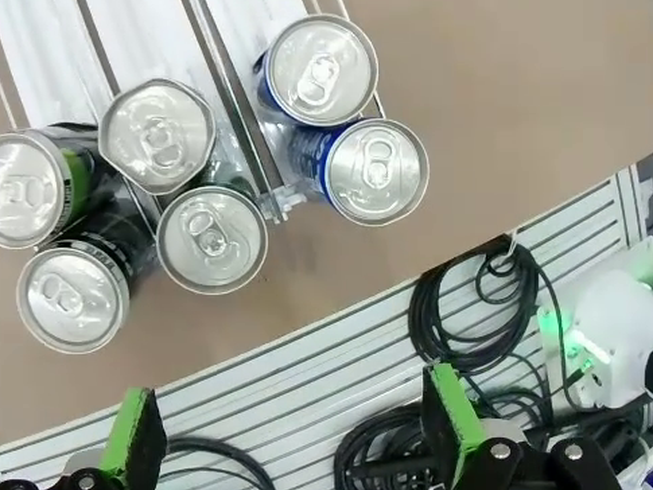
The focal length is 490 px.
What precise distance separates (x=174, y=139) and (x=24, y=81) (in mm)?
191

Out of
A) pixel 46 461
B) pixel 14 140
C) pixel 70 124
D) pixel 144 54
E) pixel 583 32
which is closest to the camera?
pixel 14 140

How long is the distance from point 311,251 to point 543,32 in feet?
0.905

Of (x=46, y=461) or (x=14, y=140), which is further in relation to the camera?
(x=46, y=461)

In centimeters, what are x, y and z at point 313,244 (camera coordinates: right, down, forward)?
(-1.0, -0.1, 37.4)

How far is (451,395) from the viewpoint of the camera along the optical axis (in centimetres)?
12.5

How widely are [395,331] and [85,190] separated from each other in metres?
0.425

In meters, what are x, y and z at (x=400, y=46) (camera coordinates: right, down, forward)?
(0.058, -0.151, 0.349)

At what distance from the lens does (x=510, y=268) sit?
541 mm

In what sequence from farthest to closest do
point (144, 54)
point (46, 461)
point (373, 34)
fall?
point (46, 461), point (373, 34), point (144, 54)

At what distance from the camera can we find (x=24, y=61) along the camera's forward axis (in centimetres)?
28.8

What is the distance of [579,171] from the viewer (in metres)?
0.410

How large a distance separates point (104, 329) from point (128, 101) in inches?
4.10

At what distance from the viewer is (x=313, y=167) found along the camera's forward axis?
0.244 metres

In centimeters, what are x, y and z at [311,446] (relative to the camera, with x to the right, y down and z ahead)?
(-1.7, 25.9, 59.4)

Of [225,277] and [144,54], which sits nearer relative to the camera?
[225,277]

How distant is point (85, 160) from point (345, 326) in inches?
15.23

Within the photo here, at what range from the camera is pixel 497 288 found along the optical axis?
1.903 feet

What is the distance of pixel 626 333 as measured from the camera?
20.77 inches

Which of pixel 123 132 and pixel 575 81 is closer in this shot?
pixel 123 132

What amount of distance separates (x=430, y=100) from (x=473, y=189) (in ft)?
0.268

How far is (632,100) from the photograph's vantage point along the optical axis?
0.406 m

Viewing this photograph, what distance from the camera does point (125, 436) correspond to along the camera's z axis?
110 millimetres
